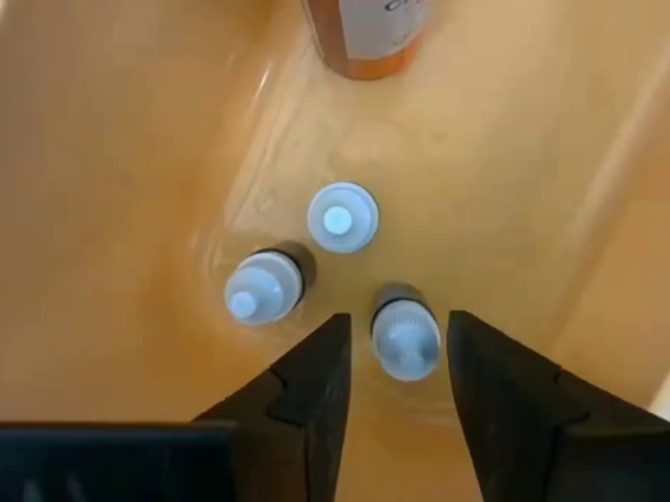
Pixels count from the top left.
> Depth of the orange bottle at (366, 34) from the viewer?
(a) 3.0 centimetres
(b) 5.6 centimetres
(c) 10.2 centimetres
c
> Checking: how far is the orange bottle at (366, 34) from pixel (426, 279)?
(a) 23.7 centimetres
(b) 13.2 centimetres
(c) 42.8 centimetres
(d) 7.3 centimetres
d
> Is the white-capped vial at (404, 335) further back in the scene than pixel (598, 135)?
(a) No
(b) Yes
a
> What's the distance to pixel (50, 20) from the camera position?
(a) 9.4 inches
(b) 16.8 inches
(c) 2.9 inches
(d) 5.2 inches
c
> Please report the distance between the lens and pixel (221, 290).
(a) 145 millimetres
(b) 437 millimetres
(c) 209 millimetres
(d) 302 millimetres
a
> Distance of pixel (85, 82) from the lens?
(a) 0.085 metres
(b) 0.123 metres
a
